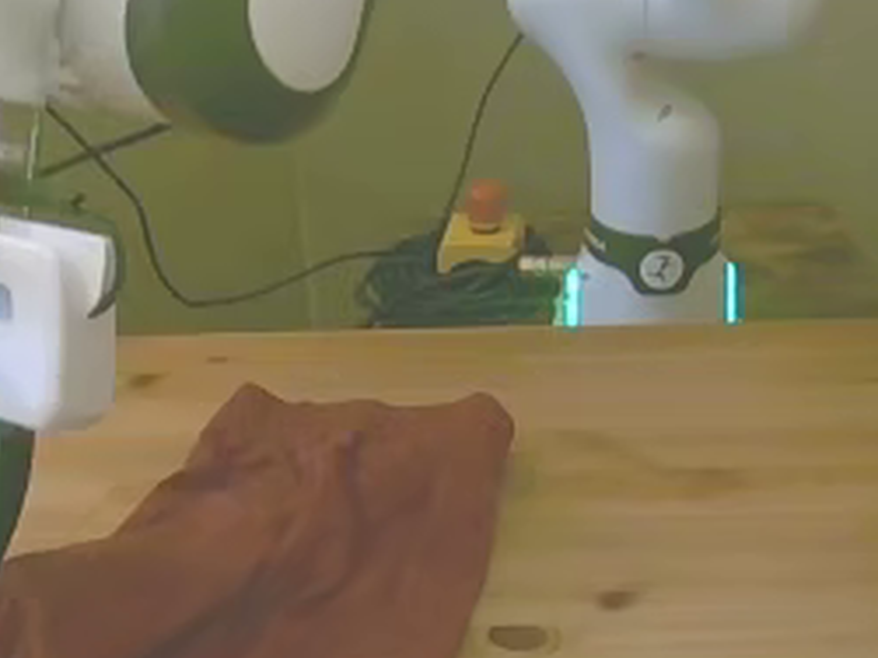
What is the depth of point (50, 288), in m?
0.537
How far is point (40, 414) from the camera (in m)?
0.545
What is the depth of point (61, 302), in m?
0.537
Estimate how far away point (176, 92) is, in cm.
54.8
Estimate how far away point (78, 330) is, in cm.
54.6
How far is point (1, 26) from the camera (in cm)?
54.8
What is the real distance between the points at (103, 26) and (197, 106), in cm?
5.8
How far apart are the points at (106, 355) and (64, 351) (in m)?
0.025
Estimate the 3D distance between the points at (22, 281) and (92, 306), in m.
0.028
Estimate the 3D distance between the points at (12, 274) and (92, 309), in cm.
3.4
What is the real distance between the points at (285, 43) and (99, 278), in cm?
11.9
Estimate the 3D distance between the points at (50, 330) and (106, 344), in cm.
2.9
